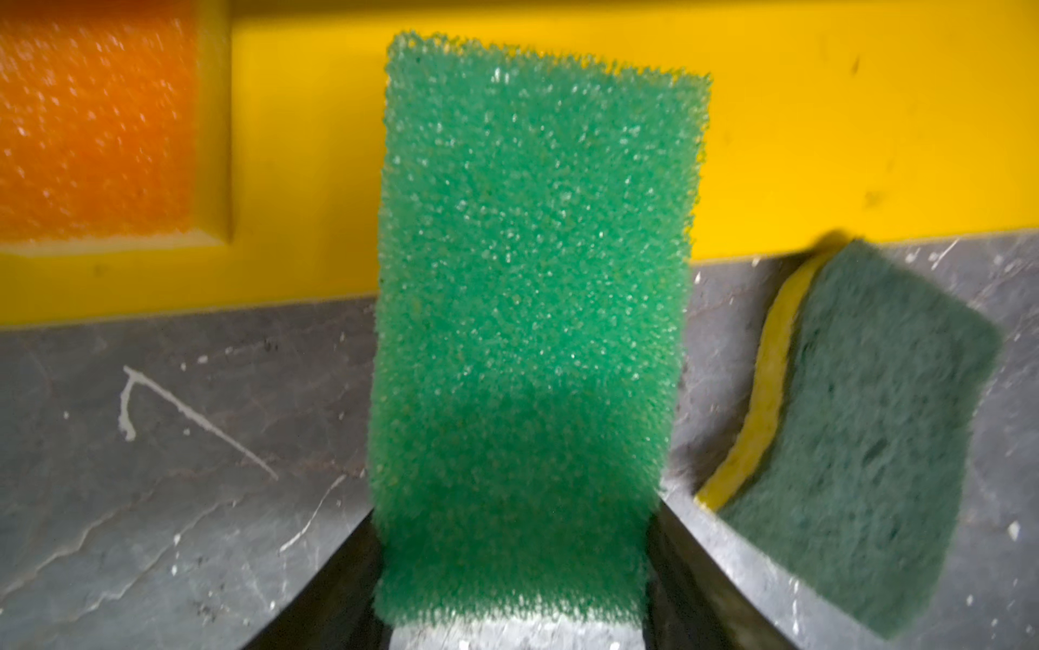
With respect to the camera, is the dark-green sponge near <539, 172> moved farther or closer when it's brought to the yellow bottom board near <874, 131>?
Farther.
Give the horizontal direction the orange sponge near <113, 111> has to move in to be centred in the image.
Right.
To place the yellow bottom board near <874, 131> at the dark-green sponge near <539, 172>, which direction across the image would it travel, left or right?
Left.
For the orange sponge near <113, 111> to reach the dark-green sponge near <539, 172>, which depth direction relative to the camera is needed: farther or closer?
Closer.
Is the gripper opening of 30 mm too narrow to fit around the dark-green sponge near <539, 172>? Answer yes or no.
Yes.
